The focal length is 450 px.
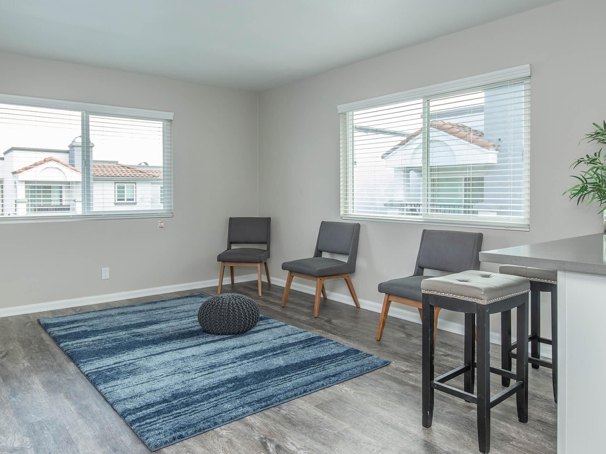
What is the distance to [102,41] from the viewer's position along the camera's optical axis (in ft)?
12.1

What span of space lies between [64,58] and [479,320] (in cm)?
420

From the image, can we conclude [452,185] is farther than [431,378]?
Yes

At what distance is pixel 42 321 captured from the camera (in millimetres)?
3864

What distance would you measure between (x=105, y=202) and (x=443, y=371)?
11.8 feet

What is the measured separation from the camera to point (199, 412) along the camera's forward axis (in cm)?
225

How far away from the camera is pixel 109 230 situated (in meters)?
4.62

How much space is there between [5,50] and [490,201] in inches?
167

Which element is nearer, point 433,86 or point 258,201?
point 433,86

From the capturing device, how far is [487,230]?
3.43 metres

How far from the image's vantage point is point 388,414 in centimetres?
225

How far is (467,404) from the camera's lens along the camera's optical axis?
2.36 meters

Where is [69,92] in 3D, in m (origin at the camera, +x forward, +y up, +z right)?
(4.32, 1.29, -2.24)

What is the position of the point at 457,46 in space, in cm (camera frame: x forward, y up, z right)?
(355, 142, 121)

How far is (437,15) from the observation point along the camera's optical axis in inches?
125

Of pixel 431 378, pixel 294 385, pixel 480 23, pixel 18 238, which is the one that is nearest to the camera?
pixel 431 378

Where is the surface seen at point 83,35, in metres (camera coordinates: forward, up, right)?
(3.53, 1.51, -1.72)

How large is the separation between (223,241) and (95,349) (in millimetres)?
2451

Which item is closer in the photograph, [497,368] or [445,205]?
[497,368]

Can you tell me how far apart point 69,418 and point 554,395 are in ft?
8.04

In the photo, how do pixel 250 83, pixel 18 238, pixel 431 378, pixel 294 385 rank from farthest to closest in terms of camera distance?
pixel 250 83 → pixel 18 238 → pixel 294 385 → pixel 431 378

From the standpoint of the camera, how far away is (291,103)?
16.9 ft

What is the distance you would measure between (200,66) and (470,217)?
2.92 metres
